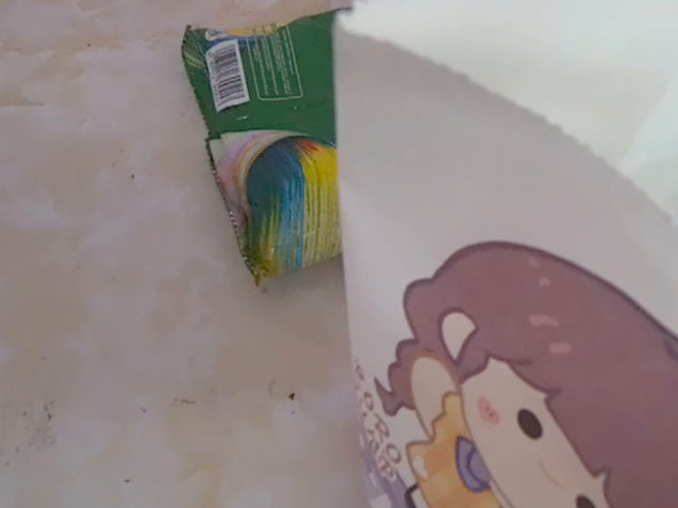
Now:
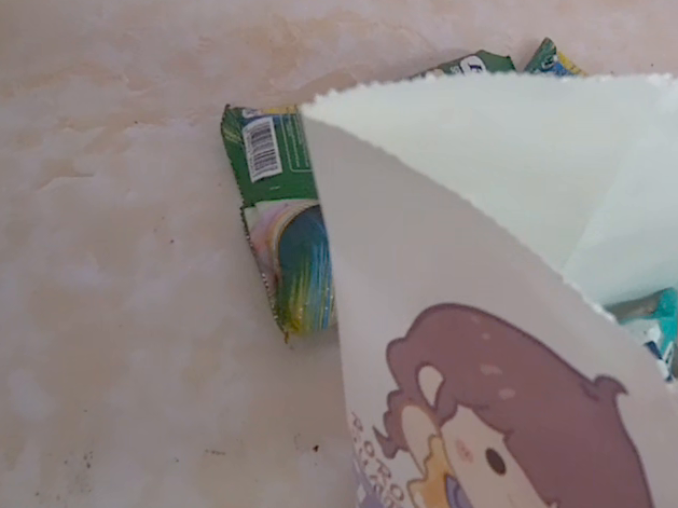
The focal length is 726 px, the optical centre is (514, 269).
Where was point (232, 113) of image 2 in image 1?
[194, 36]
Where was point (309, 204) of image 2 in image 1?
[281, 135]
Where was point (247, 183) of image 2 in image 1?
[212, 113]
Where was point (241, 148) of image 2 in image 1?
[205, 74]
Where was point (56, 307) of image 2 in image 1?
[8, 248]
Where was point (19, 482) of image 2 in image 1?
out of view
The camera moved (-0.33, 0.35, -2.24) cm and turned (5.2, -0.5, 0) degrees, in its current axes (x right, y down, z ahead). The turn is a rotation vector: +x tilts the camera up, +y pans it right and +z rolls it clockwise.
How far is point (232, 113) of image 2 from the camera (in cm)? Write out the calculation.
In image 1: (194, 36)
Lens distortion: small, but non-square pixels can throw off triangulation
Depth ≈ 39.0 cm
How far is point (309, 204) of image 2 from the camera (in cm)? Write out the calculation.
In image 1: (281, 135)
Lens distortion: small, but non-square pixels can throw off triangulation
Depth ≈ 36.6 cm
